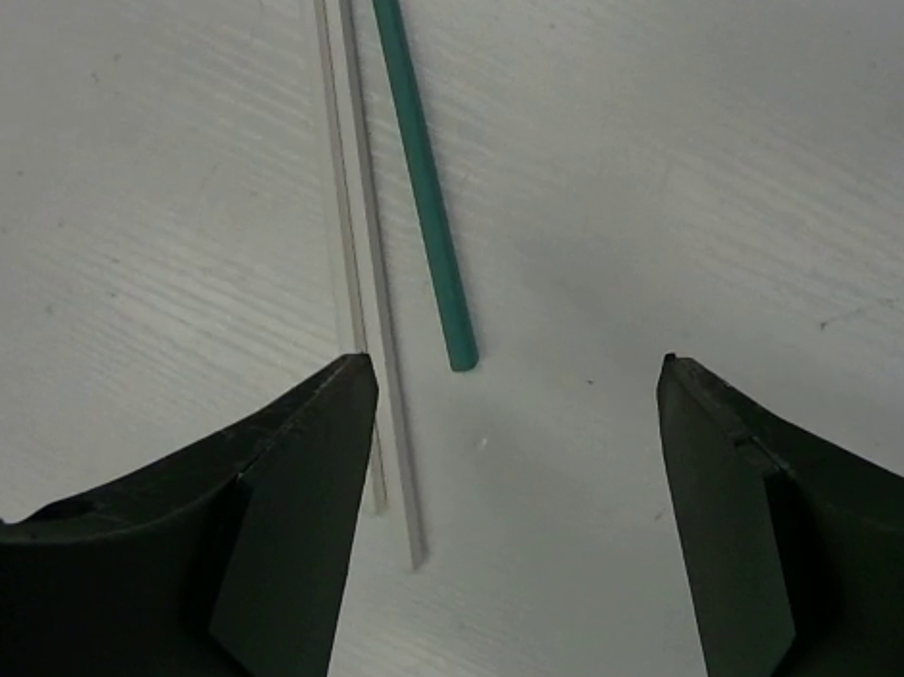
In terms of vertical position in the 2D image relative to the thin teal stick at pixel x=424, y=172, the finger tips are further down.
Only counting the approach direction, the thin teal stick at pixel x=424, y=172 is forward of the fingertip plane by 0.065m.
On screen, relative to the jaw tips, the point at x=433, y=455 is lower.
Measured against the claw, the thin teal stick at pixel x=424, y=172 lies left.
